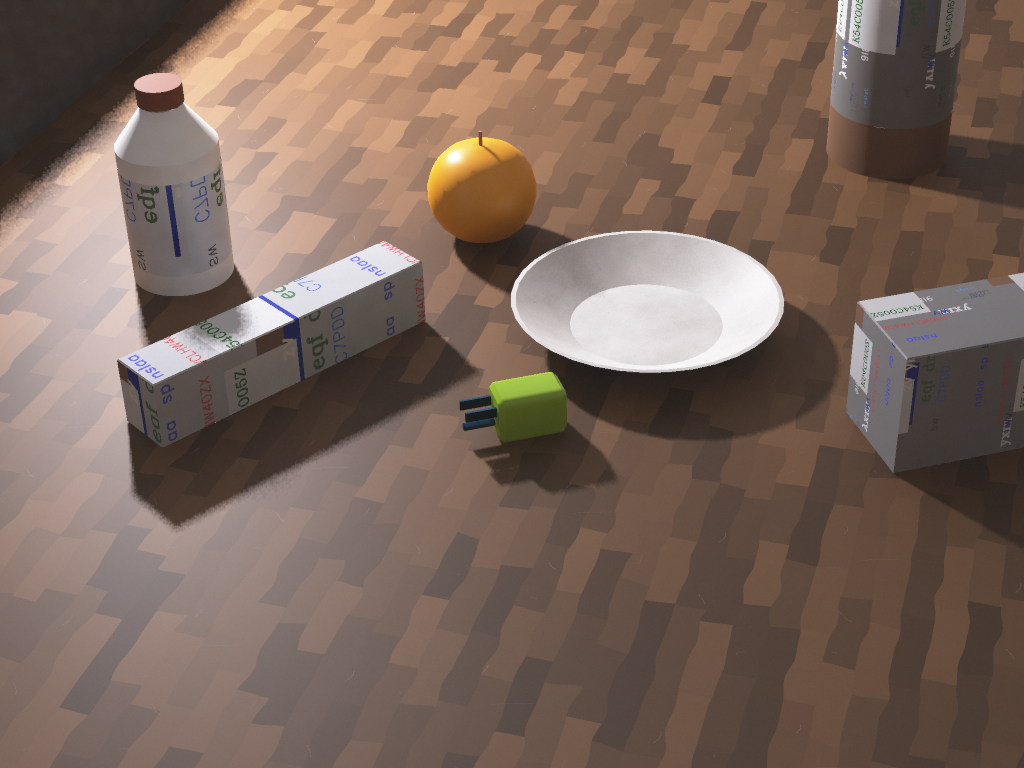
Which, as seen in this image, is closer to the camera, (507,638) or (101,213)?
(507,638)

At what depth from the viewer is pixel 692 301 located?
117.4 centimetres

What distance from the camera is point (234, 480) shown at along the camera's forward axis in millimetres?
1031

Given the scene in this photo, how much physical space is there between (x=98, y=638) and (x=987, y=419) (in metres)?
0.498

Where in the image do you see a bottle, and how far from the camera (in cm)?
(173,193), 115.9 cm

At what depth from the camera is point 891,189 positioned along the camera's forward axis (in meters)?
1.304

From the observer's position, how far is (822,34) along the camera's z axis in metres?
1.535

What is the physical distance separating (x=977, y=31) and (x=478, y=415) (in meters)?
0.713

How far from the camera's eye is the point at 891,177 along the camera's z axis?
131.6cm

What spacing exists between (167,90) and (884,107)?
19.73 inches

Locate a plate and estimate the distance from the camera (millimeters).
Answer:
(647, 301), 1175 millimeters

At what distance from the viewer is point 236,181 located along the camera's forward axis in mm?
1334

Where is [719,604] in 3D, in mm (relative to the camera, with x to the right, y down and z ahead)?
(107, 113, 935)

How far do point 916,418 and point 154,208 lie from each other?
0.497m

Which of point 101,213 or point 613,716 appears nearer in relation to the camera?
point 613,716

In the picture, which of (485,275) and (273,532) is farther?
(485,275)

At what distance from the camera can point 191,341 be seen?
3.513 ft

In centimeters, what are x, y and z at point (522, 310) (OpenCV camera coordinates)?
(0.7, -4.6, 113.7)

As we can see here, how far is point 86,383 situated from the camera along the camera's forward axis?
1.117 m
